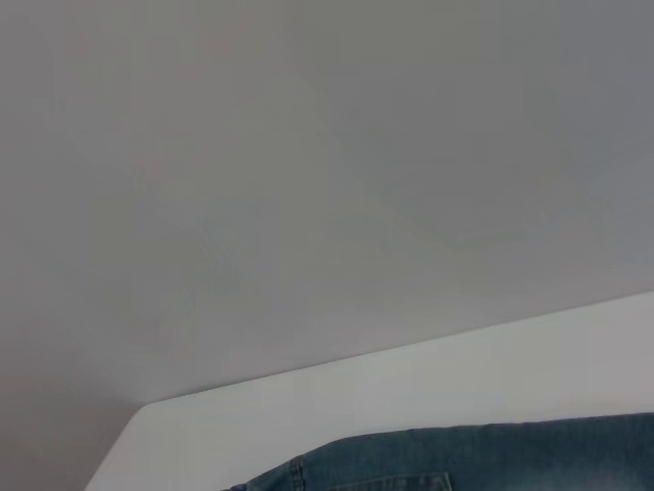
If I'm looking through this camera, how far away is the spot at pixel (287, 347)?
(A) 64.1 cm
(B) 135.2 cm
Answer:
(A) 64.1 cm
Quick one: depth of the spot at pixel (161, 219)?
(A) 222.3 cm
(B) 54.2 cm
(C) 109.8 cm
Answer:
(B) 54.2 cm
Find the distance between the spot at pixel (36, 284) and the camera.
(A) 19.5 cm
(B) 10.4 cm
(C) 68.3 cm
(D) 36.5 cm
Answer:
(C) 68.3 cm
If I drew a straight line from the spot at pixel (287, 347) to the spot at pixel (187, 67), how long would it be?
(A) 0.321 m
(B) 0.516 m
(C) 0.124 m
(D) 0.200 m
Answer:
(A) 0.321 m
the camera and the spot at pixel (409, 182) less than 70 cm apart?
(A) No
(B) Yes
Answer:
(B) Yes
